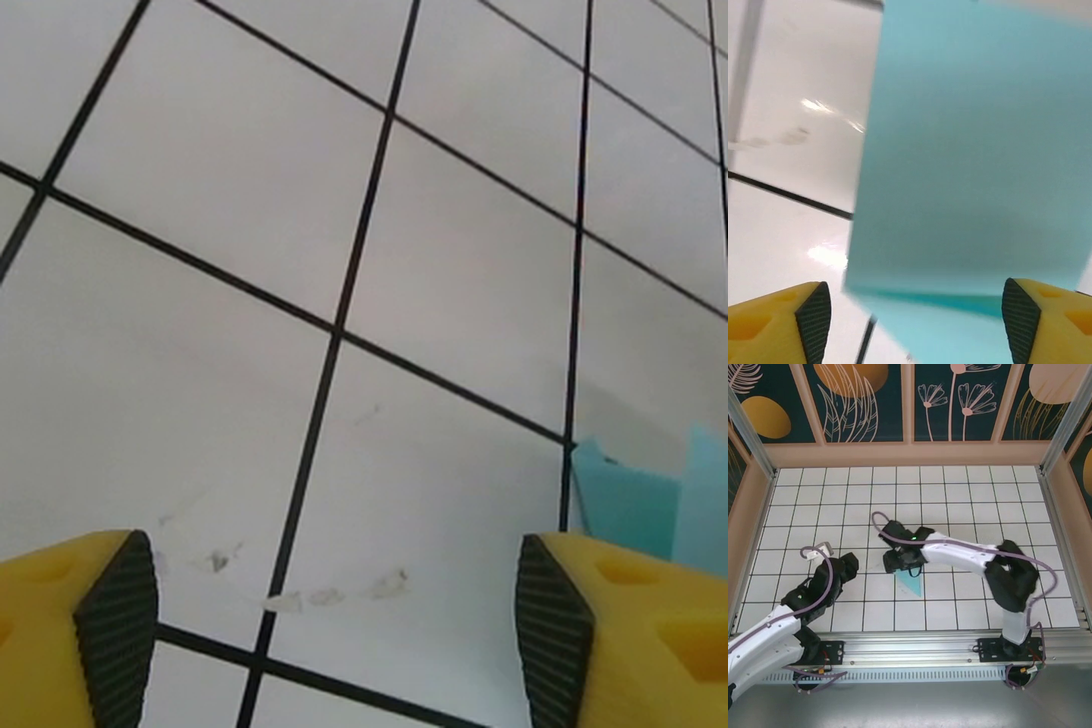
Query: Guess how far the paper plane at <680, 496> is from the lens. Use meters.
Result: 0.31 m
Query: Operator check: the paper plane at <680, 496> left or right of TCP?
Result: right
